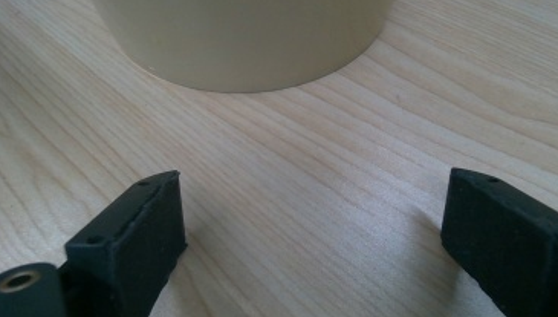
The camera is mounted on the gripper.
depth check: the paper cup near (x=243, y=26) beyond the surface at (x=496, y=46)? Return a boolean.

False

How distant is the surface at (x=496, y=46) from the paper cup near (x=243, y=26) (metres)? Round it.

0.11 m.

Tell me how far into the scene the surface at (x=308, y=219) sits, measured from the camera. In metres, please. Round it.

0.11 m.

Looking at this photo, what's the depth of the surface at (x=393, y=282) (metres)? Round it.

0.10 m.

